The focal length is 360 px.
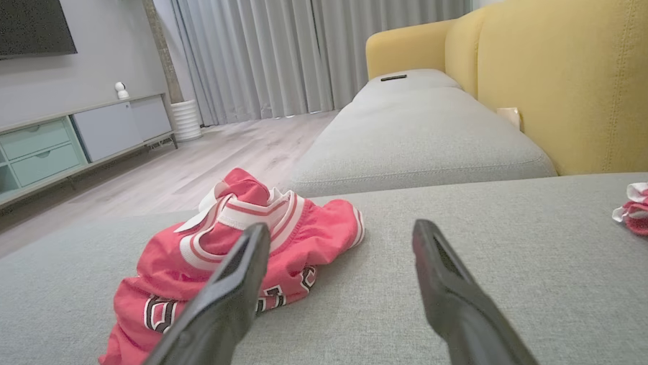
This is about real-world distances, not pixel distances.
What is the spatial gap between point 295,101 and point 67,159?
2.429 meters

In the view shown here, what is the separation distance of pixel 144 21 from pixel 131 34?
0.860 feet

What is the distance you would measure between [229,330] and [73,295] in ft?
1.288

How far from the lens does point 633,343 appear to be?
0.203 meters

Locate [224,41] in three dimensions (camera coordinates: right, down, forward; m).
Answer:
(-1.112, -1.578, 4.094)

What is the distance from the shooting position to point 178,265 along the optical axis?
0.270 m

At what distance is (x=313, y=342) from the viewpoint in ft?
0.824

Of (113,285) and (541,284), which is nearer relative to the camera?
(541,284)

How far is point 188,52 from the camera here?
13.855ft

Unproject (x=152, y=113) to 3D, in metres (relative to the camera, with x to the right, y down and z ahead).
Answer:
(-1.454, -0.581, 3.067)

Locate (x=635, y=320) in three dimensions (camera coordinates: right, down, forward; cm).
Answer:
(20.9, 9.2, 21.8)

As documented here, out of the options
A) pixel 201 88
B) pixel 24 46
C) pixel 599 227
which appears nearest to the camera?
pixel 599 227

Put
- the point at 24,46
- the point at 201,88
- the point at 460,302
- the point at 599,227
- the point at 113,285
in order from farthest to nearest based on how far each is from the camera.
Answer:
the point at 201,88 > the point at 24,46 > the point at 113,285 > the point at 599,227 > the point at 460,302

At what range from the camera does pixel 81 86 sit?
2850 millimetres

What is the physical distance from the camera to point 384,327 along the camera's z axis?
25.0 centimetres

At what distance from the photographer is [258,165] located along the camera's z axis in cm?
231.9

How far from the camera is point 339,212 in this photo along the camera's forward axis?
35.7 centimetres

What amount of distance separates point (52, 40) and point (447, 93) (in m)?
2.748

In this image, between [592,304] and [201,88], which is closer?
[592,304]

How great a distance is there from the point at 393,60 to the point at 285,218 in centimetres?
283.5

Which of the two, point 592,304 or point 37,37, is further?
point 37,37

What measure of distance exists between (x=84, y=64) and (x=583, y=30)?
336.3cm

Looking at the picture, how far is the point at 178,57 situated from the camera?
406.5cm
